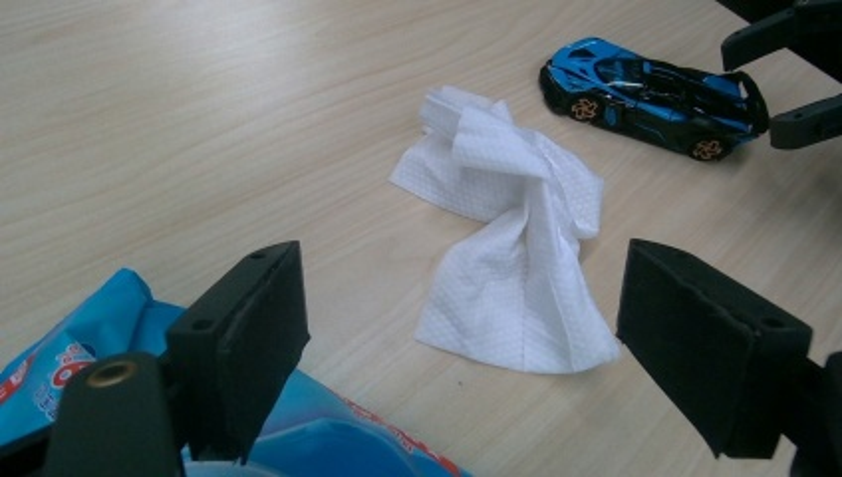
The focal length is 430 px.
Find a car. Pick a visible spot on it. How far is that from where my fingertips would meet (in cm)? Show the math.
Where the fingertips would meet: at (458, 267), depth ≈ 11.4 cm
Car: at (694, 112), depth ≈ 28.5 cm
Forward = object depth − fingertip depth = 28.5 − 11.4 = 17.1 cm
Right of the fingertips ≈ 17.2 cm
Down from the fingertips ≈ -9.2 cm
Straight-line distance = √(forward² + right² + down²) = √(17.1² + 17.2² + (-9.2)²) = 25.9 cm
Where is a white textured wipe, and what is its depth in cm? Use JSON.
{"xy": [509, 315], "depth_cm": 21.9}
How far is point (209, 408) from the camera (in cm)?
6.6
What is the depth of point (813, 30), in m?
0.263
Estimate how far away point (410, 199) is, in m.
0.245
